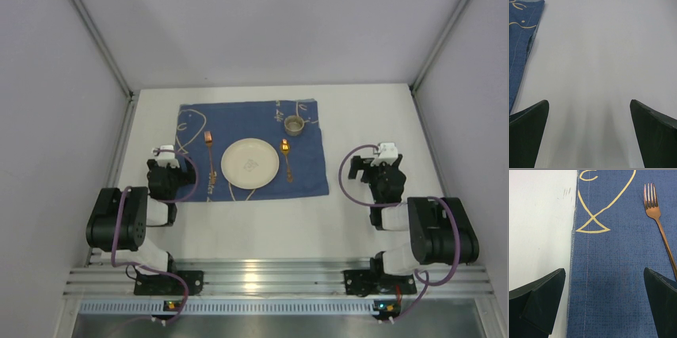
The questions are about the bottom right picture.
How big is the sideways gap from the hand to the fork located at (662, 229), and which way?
right: 8.9 centimetres
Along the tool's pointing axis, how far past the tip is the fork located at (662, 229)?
about 8.2 centimetres
